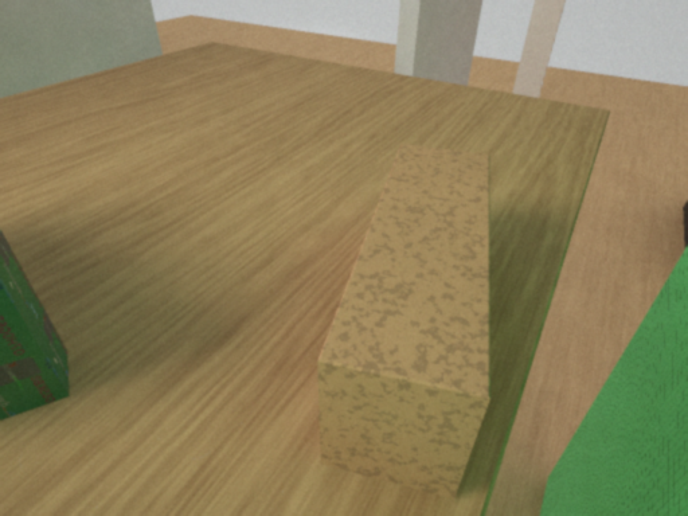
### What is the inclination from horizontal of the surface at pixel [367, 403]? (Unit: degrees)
90°

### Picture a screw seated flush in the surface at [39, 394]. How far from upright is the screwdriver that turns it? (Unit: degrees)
90°

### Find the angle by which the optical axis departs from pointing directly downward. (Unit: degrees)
52°

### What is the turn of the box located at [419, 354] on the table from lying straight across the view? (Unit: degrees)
76°

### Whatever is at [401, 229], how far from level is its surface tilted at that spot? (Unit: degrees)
0°

